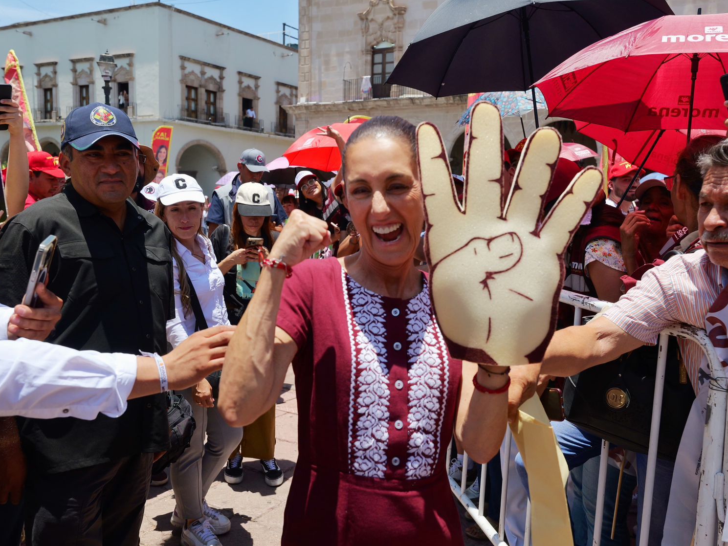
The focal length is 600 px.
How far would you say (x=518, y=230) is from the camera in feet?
4.11

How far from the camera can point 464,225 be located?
1.28m

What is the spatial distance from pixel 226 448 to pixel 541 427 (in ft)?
7.47

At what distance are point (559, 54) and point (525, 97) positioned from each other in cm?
177

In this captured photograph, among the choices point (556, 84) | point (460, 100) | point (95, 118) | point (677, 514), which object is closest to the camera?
point (677, 514)

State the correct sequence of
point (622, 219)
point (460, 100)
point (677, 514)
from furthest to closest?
point (460, 100)
point (622, 219)
point (677, 514)

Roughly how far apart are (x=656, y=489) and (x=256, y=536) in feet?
7.13

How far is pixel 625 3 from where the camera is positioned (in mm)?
3375

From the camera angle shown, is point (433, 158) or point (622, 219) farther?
point (622, 219)

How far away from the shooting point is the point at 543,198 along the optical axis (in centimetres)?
123

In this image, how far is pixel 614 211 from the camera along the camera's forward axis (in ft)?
9.75

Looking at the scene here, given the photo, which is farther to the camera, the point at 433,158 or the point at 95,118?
the point at 95,118

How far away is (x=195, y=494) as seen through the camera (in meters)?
3.21

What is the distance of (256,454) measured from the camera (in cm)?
385

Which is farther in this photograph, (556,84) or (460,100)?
(460,100)

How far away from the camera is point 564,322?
2846 mm

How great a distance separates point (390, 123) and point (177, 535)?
9.31ft

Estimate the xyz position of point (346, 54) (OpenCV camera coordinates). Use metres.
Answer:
(-0.65, -8.05, 22.27)

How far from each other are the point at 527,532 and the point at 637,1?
292 centimetres

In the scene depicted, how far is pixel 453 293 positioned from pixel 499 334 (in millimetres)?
130

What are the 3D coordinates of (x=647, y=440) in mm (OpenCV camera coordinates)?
(1003, 591, 2120)

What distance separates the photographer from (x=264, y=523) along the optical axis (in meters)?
3.54

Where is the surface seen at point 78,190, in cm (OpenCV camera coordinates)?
(-110, -32, 234)
